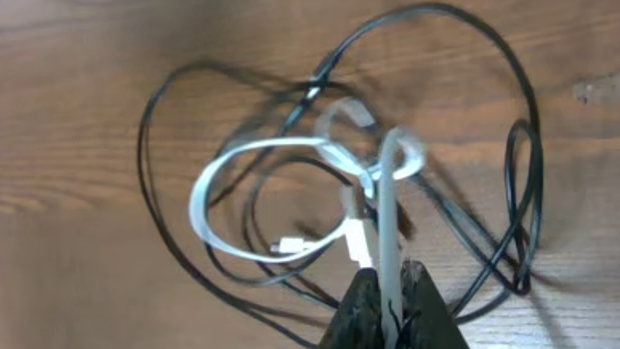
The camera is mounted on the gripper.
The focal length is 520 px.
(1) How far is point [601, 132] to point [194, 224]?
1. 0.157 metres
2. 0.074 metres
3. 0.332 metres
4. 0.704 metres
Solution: 3.
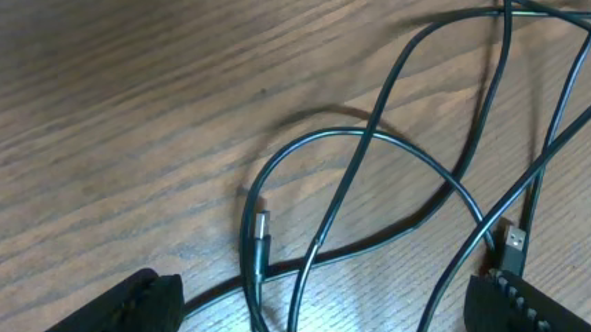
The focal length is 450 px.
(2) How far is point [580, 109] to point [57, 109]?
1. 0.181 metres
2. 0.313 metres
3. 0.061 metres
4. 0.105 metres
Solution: 2.
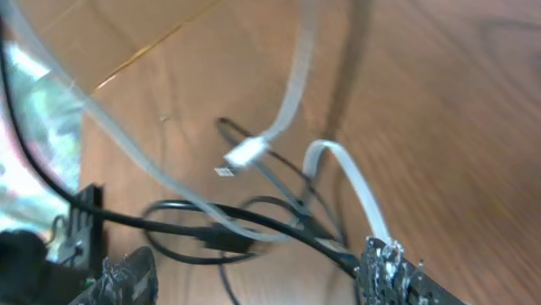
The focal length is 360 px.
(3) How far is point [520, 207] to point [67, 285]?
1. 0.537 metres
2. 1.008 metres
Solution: 1.
